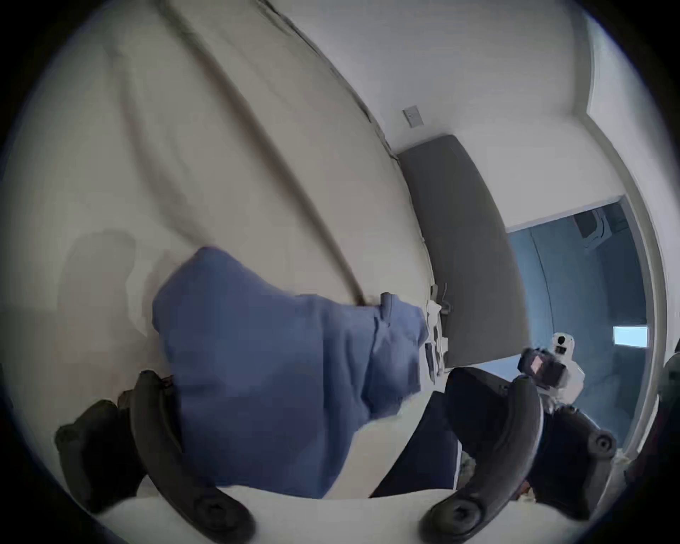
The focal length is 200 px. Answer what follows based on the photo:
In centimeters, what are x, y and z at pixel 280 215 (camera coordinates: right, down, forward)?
(-5.5, -5.4, 17.7)

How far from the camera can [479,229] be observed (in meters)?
0.94

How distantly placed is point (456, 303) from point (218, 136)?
1113 mm

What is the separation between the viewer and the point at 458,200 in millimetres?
1038

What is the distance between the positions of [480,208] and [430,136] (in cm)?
70.2

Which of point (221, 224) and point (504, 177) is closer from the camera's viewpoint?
point (221, 224)

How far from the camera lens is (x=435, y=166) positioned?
1.16m

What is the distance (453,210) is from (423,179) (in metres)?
0.32

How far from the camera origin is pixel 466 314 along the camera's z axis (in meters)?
0.89

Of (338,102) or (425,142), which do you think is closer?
(338,102)

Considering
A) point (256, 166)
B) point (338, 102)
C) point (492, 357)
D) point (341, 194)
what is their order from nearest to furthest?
point (256, 166), point (341, 194), point (338, 102), point (492, 357)

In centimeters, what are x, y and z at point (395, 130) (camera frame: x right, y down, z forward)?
(39.3, -101.9, 117.0)

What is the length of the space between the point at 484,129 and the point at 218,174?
1791 millimetres

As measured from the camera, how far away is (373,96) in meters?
0.92

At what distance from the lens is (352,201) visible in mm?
355

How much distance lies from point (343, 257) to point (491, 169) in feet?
4.99

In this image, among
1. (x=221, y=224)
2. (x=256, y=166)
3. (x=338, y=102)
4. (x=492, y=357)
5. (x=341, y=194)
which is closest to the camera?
(x=221, y=224)

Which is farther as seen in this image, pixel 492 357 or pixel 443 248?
pixel 443 248

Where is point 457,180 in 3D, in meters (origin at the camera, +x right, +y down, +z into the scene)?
(0.747, -0.591, 1.060)

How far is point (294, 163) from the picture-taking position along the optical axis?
8.31 inches

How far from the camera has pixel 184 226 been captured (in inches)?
3.75

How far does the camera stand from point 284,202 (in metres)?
0.18

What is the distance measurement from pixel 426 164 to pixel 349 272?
133.6 cm
